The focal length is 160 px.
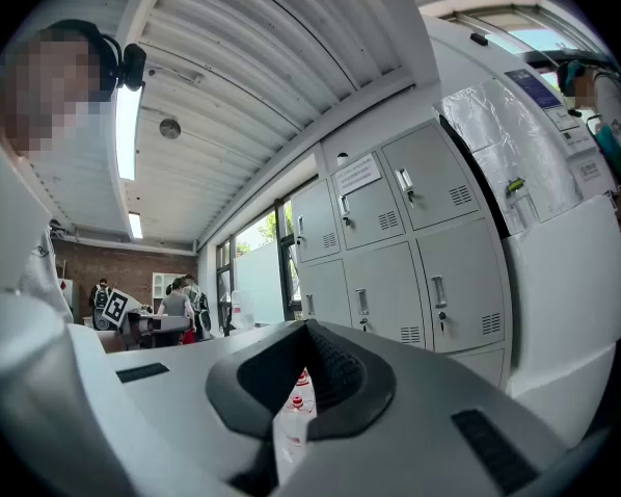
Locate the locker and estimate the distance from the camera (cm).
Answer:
(410,245), 52.7 cm

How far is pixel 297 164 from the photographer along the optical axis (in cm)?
165.5

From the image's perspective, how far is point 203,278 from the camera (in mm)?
3691

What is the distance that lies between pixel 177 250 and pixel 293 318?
3988 millimetres

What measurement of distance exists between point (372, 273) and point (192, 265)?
5026 millimetres

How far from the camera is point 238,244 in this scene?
3.208 meters

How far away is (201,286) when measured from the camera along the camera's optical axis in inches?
146.33

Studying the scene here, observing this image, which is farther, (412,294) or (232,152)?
(232,152)

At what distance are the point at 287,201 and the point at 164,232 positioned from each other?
348.0cm

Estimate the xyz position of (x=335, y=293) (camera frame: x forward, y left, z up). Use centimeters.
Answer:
(71.2, -11.9, -21.0)

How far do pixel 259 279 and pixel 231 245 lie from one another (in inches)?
53.32

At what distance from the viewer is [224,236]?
3.415m

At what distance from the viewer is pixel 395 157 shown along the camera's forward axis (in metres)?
0.579

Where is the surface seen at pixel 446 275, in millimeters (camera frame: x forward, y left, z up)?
(437, -461, -92)

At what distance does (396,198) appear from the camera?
574 mm

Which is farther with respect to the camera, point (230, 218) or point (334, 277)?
point (230, 218)

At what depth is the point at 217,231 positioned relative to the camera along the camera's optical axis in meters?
3.281

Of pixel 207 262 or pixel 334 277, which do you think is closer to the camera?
pixel 334 277
